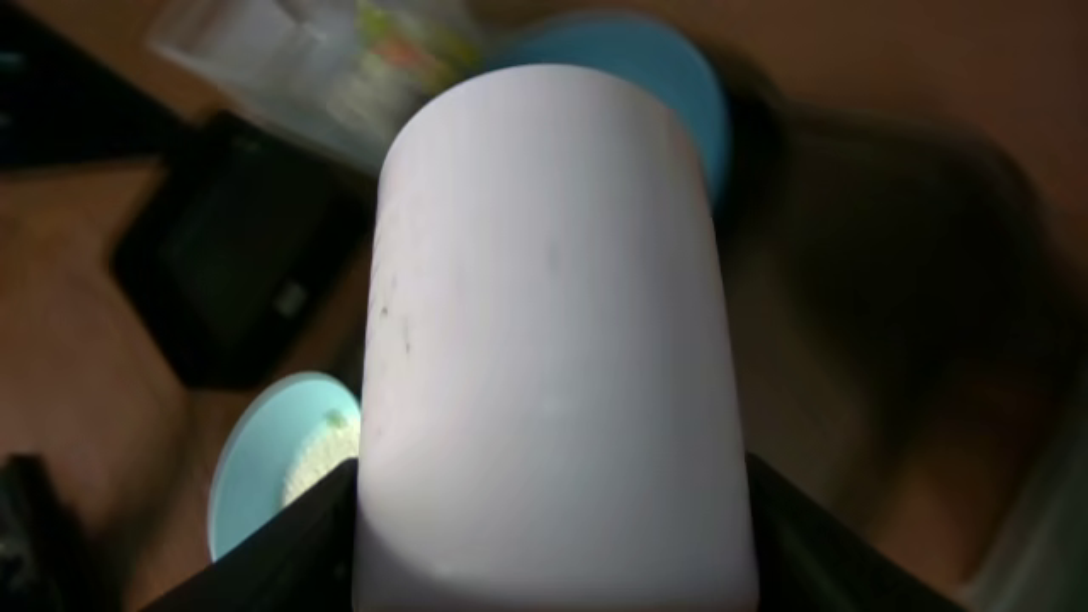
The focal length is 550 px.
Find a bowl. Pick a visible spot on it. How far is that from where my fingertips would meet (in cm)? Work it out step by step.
Where the fingertips would meet: pixel (537, 505), depth ≈ 9.5 cm
Bowl: pixel (308, 398), depth ≈ 32.8 cm
Ahead = object depth − fingertip depth = 32.8 − 9.5 = 23.3 cm
Right of the fingertips ≈ -13.7 cm
Down from the fingertips ≈ 2.2 cm
Total distance = √(ahead² + right² + down²) = √(23.3² + (-13.7)² + 2.2²) = 27.1 cm
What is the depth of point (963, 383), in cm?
21.1
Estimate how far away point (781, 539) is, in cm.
7.3
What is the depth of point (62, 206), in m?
0.738
